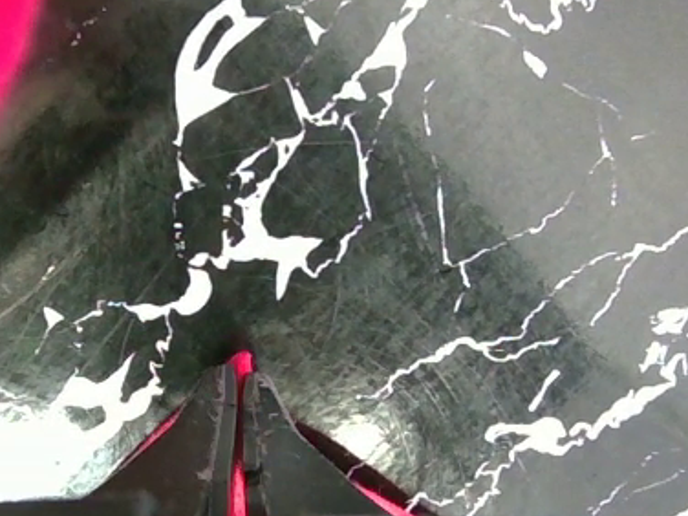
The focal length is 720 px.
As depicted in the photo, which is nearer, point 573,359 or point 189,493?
point 189,493

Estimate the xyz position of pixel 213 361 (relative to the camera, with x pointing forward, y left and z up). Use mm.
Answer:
(148, 28, -22)

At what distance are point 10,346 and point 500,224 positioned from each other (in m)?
0.105

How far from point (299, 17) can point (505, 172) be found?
54mm

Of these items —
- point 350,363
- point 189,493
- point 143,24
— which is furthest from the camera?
point 350,363

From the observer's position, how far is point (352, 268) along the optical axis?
0.151 metres

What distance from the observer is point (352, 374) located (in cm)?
15.8

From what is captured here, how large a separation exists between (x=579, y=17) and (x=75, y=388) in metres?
0.126

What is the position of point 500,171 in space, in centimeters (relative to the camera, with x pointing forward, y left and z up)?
(15.5, -3.2, 1.8)

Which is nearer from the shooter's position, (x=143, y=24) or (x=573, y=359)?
(x=143, y=24)

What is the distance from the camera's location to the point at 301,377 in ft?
0.507

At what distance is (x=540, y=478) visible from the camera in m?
0.180

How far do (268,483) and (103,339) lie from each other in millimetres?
69

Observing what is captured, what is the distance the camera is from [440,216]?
0.154 meters

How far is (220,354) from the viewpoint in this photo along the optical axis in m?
0.148

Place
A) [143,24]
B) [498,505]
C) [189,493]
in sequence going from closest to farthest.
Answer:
[189,493] → [143,24] → [498,505]

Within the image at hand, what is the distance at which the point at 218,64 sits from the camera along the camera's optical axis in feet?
0.436

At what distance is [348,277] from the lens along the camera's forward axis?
0.151m

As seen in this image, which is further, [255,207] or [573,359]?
[573,359]

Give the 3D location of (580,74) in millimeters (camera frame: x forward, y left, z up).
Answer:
(154, -48, 37)

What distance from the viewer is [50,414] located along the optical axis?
0.141m

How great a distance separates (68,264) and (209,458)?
0.061 meters

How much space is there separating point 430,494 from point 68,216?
0.106 m
